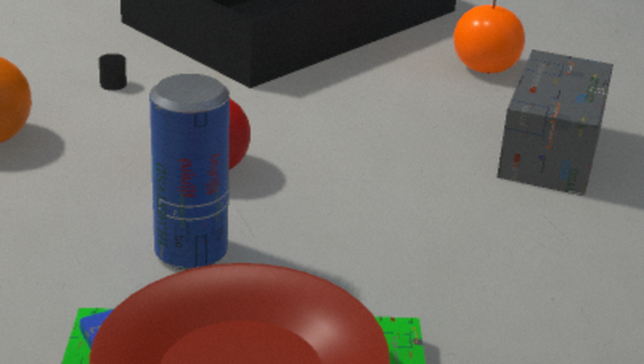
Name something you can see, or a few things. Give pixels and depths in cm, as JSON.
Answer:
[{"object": "plate", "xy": [240, 361], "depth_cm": 64.3}, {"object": "box", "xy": [554, 122], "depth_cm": 85.9}, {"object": "can", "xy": [190, 169], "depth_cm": 72.3}]

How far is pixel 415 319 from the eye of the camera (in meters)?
0.705

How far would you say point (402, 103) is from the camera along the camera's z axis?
3.322ft

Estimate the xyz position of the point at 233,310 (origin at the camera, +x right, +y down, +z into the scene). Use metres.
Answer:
(-0.055, 0.080, 0.679)

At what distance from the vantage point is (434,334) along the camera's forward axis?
28.42 inches

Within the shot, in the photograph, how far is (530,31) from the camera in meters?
1.181

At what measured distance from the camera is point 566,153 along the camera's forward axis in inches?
34.22

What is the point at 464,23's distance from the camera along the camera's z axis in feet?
3.453

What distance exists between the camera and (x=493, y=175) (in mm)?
905

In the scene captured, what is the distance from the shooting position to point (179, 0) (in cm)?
105.5
